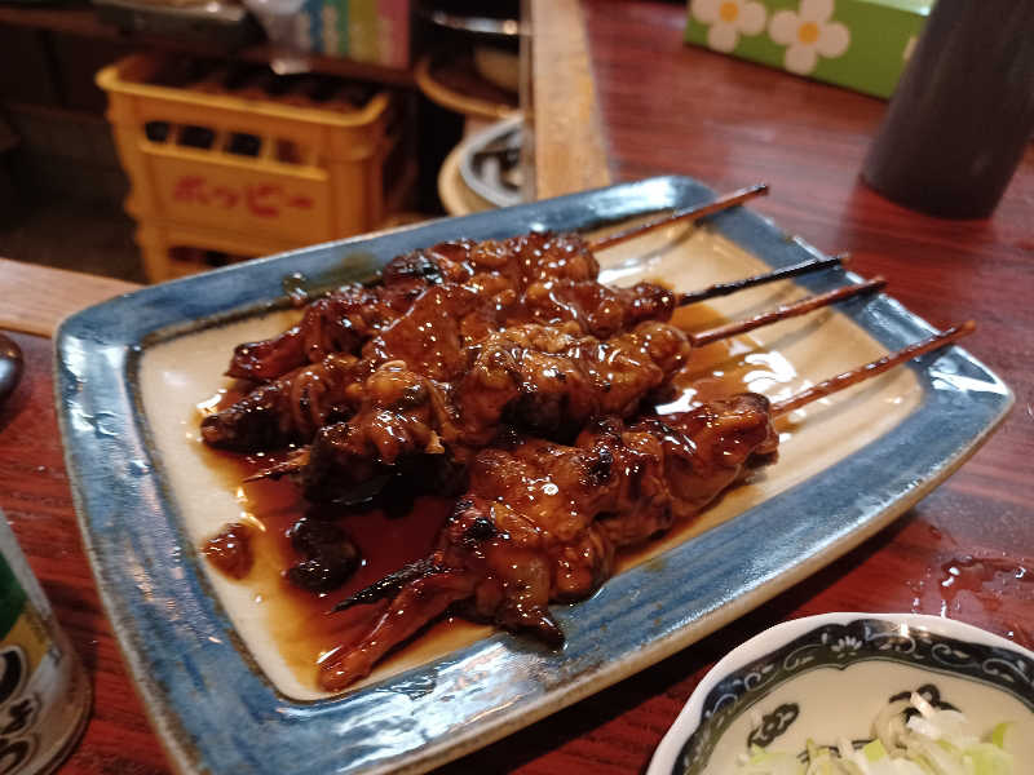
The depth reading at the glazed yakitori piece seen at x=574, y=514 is 19.5 centimeters.
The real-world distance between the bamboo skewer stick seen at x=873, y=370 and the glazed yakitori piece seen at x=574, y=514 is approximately 9.3 centimeters.
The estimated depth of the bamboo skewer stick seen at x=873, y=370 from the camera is 24.0 centimeters.
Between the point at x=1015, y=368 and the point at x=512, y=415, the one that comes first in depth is the point at x=512, y=415.
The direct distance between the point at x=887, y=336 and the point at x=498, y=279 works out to 10.5 centimeters.
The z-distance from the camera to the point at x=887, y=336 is 26.2 centimeters.
